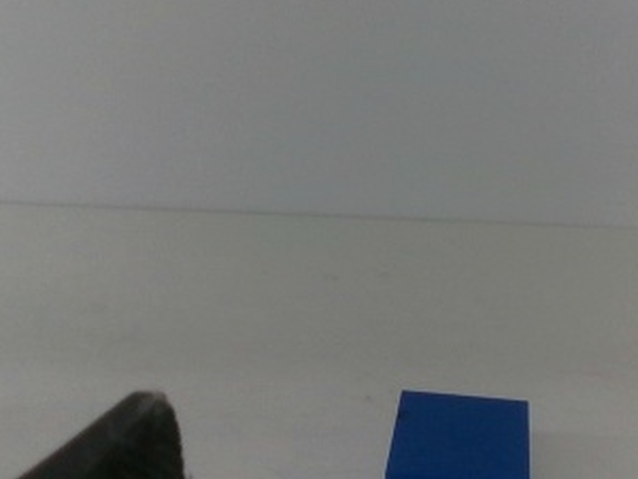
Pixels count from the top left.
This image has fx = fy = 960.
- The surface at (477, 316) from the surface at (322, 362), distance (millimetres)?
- approximately 100 mm
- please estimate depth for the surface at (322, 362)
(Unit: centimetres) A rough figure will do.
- approximately 50 cm
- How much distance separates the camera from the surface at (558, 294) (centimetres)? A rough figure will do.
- approximately 56 cm
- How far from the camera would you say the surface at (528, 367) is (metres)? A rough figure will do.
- approximately 0.49 m
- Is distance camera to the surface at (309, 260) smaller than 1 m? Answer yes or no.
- yes
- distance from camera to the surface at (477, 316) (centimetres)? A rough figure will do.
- approximately 54 cm
